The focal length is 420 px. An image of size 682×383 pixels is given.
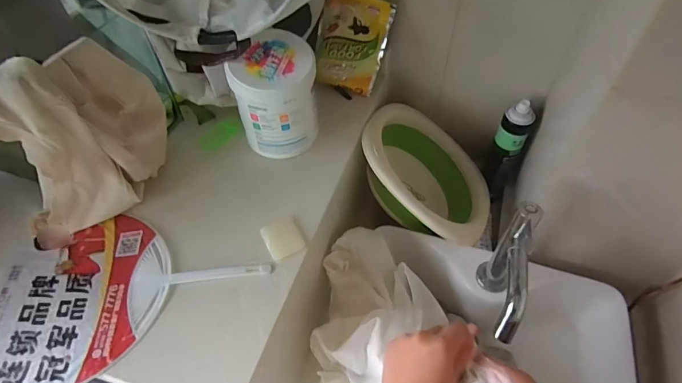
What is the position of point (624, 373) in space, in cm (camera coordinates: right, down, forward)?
(38.0, 24.4, 54.4)

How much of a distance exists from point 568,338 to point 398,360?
35.7 centimetres

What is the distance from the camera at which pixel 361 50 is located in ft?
2.18

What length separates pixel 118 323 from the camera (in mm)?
475

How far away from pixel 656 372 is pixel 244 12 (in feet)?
2.40

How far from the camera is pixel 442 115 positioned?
2.492 ft

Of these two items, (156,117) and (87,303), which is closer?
(87,303)

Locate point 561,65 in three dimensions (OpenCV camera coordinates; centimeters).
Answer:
(33.0, -18.9, 60.2)

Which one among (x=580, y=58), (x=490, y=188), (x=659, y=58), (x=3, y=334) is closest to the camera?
(x=659, y=58)

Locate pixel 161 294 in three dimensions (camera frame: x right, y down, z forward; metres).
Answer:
(-0.200, 0.115, 0.492)

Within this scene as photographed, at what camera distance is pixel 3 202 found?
684mm

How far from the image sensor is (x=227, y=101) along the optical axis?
1.982 ft

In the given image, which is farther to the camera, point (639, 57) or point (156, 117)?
point (156, 117)

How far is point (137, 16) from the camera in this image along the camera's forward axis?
0.50 meters

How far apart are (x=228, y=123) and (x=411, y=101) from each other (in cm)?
33.5

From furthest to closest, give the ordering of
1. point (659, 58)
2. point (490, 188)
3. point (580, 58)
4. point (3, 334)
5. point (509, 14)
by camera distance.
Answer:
point (490, 188)
point (509, 14)
point (580, 58)
point (3, 334)
point (659, 58)

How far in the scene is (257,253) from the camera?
1.710 feet

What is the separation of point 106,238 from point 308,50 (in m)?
0.34

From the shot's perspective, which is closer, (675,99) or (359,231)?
(675,99)

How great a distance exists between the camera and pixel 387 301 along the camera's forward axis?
569 millimetres

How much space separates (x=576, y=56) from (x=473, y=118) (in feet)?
0.68

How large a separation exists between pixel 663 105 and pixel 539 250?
292 millimetres

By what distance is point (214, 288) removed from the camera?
0.50 m
